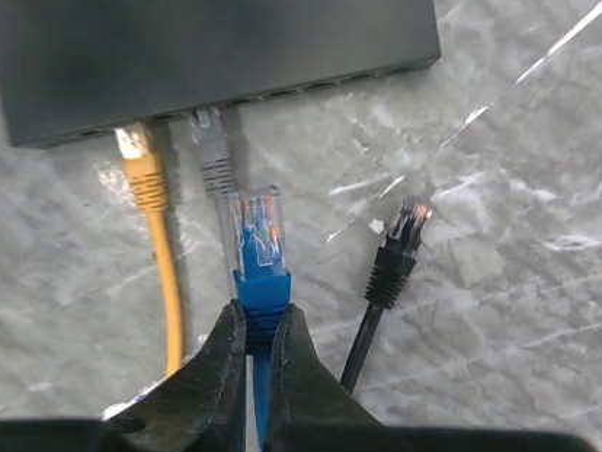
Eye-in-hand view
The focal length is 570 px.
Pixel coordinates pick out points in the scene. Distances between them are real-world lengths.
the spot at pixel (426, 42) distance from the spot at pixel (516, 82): 4.7 centimeters
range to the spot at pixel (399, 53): 19.7 centimeters
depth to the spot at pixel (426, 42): 19.7 centimeters
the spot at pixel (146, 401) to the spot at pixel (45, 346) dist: 18.1 centimeters
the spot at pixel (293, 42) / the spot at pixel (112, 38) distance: 6.4 centimeters
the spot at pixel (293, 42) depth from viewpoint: 19.9 centimeters
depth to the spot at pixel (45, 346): 24.1 centimeters
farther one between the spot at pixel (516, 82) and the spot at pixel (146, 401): The spot at pixel (516, 82)
